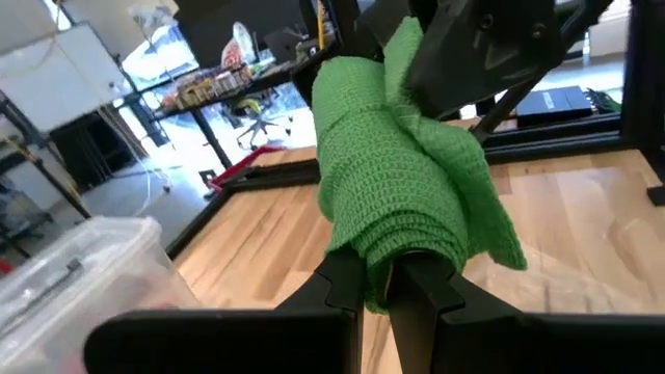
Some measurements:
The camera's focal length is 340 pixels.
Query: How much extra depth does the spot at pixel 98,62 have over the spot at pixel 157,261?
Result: 329 cm
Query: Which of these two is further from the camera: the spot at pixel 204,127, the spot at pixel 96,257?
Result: the spot at pixel 204,127
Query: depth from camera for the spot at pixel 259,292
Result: 45 cm
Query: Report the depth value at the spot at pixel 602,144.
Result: 39 cm
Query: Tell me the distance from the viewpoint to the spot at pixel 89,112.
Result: 374 cm
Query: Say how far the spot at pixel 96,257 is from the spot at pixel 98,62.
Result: 436 cm
